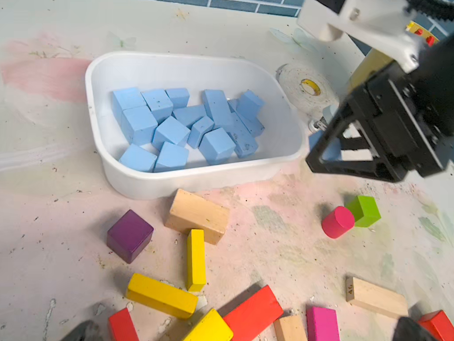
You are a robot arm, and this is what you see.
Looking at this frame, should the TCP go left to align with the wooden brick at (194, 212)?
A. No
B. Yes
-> B
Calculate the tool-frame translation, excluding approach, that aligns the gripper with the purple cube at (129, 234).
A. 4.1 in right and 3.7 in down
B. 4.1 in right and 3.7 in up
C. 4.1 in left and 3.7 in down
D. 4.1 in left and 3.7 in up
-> C
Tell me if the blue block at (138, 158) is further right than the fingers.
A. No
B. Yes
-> A
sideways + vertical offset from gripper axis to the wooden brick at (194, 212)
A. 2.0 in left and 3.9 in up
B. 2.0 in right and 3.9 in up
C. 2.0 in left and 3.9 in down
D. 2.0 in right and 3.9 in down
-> C
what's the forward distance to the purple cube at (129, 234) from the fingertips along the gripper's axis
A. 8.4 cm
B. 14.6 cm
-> B
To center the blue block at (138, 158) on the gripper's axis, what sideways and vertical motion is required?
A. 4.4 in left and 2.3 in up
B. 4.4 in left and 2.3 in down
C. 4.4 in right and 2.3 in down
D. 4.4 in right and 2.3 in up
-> B
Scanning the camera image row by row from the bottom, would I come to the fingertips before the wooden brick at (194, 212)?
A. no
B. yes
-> B
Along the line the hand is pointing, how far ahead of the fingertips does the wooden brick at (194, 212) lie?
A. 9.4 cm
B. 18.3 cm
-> B
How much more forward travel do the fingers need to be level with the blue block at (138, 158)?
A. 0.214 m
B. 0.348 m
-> A
